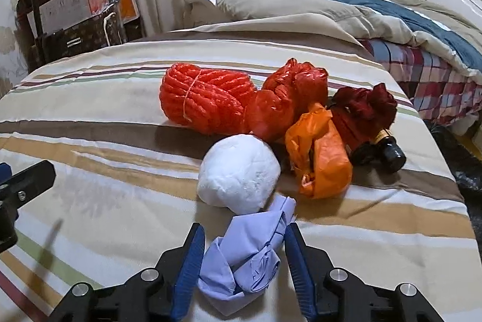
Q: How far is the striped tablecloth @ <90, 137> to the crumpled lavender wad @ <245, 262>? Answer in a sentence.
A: That's roughly 19.1 cm.
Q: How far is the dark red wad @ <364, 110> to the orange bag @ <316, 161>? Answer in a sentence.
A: That's roughly 5.3 cm.
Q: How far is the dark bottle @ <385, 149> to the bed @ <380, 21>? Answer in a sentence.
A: That's roughly 47.8 cm.
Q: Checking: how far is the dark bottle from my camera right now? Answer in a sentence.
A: I'd say 15.9 cm.
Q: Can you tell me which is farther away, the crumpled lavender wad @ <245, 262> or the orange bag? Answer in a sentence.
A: The orange bag sits farther back.
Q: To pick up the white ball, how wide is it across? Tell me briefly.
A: Close to 4.6 cm.
